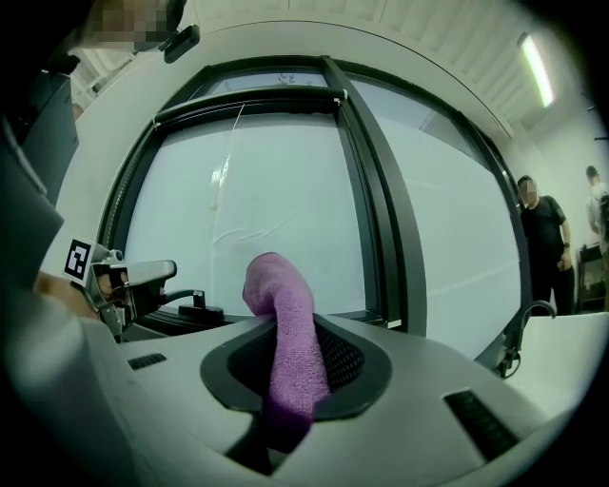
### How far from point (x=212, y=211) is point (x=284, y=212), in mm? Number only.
207

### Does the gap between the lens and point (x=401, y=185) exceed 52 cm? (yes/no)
No.

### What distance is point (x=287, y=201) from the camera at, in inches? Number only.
14.7

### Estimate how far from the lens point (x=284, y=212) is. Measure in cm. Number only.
36.7

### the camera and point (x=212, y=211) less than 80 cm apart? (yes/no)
Yes.

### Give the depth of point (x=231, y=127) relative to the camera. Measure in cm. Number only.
43.2

